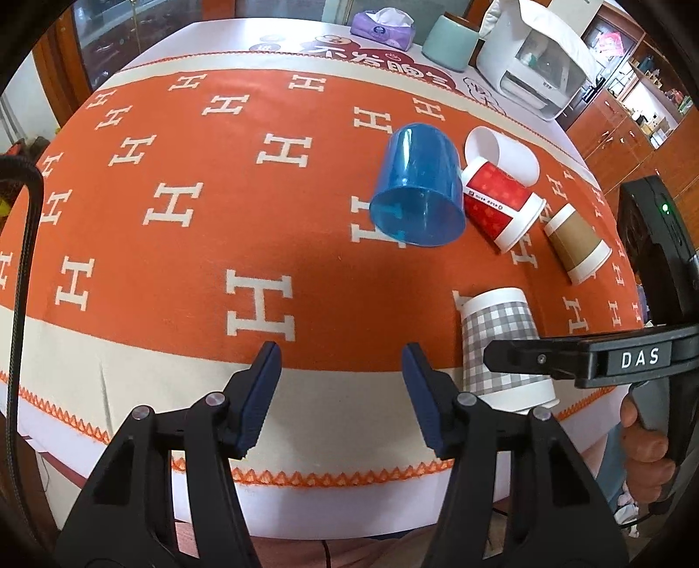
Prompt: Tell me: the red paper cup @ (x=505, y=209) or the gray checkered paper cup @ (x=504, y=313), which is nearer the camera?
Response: The gray checkered paper cup.

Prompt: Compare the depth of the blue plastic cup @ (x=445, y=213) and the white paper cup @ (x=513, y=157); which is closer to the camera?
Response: The blue plastic cup.

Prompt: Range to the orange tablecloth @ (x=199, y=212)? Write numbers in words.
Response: Nineteen centimetres.

